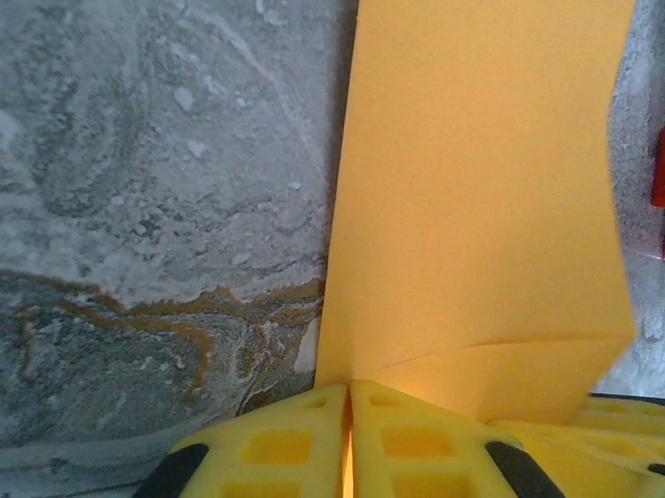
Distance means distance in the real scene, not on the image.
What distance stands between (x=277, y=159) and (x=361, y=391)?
48 millimetres

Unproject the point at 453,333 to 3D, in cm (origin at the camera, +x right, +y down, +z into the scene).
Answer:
(3.1, 2.2, 10.8)

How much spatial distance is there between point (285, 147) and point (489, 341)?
87 mm

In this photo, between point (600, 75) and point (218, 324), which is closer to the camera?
point (218, 324)

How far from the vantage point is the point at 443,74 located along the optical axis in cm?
8.1

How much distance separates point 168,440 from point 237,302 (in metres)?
0.027

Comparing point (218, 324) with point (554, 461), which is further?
point (554, 461)

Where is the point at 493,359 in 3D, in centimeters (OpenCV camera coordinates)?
(4.7, 3.3, 12.3)

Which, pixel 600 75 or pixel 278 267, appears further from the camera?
pixel 600 75

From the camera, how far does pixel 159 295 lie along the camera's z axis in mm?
63

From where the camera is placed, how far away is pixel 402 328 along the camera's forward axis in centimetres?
9.6

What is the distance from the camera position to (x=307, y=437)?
67 millimetres

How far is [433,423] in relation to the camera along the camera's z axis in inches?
2.72

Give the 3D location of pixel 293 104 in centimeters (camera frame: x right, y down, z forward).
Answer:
(-0.7, -2.4, 6.6)

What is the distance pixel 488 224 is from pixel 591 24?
5.9 cm

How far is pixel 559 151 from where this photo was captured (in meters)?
0.113

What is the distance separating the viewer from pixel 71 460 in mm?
62

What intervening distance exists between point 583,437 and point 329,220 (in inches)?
3.20

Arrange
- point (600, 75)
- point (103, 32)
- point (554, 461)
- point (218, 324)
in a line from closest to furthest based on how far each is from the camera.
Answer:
point (103, 32) < point (218, 324) < point (554, 461) < point (600, 75)

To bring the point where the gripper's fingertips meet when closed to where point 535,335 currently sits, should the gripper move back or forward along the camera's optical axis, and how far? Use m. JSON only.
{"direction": "forward", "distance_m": 0.042}

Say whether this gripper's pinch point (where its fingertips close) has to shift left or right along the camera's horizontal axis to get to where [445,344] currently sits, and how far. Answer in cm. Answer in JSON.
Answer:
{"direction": "right", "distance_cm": 2.7}

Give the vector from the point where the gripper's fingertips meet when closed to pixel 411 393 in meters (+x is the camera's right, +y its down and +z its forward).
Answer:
(0.018, 0.002, 0.013)

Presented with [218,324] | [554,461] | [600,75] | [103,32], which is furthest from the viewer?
[600,75]

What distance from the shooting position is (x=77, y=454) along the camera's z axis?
0.204 ft

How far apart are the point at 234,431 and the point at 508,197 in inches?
3.32

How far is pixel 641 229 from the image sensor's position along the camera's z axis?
165 mm

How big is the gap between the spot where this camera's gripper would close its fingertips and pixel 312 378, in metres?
0.013
